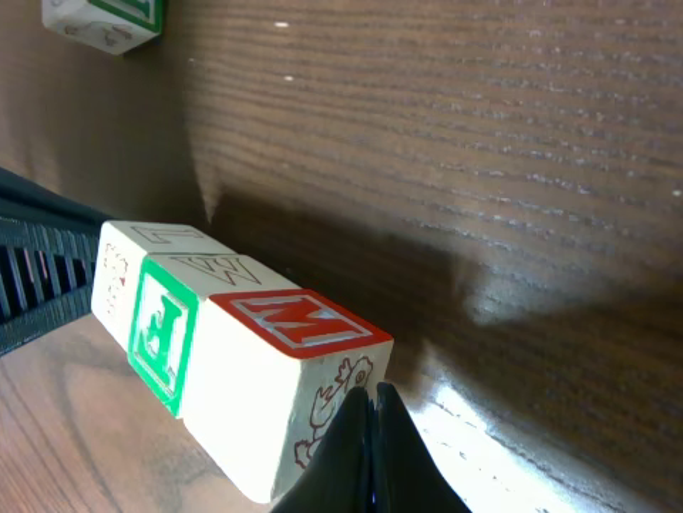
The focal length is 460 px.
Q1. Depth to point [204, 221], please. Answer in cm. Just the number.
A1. 16.3

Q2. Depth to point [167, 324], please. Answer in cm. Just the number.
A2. 11.0

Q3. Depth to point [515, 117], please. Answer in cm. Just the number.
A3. 10.1

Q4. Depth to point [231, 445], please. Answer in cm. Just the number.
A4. 9.2

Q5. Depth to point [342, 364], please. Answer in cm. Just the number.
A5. 9.1

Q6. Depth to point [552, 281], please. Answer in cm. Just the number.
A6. 9.7

